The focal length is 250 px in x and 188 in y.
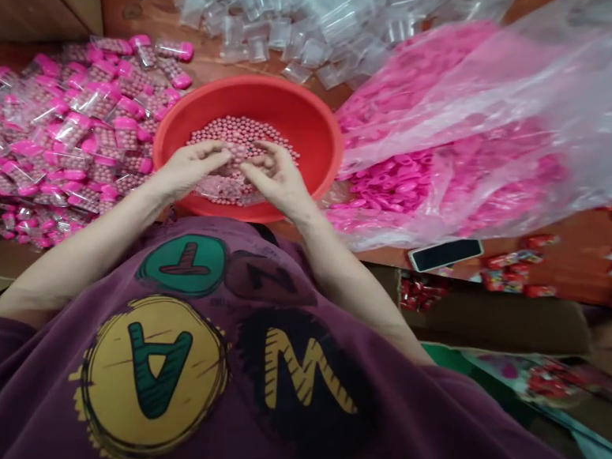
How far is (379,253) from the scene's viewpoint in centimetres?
73.4

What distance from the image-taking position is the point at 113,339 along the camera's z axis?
119mm

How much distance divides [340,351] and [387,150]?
438 mm

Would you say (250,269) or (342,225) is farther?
(342,225)

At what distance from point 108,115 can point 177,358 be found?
46.5 cm

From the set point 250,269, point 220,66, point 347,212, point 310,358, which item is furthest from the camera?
point 347,212

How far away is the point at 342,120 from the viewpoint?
512mm

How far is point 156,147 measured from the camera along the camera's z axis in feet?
1.15

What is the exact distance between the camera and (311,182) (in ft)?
1.69

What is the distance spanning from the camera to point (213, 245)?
0.23m

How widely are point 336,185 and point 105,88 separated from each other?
51.8 cm

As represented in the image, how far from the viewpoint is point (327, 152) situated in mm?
484

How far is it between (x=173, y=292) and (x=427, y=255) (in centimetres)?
258.2

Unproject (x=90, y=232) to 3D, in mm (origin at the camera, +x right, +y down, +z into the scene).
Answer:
(-235, 8, 222)

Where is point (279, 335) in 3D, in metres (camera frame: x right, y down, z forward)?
(-0.018, 0.091, 0.176)

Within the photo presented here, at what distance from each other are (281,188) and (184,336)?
0.24 m

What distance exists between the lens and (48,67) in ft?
0.90

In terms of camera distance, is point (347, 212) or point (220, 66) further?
point (347, 212)

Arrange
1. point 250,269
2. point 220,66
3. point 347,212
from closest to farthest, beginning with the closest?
1. point 250,269
2. point 220,66
3. point 347,212

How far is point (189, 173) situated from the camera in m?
0.27

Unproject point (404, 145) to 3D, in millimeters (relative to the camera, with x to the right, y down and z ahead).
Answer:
(158, -192, 504)

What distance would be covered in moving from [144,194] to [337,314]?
24.9 centimetres
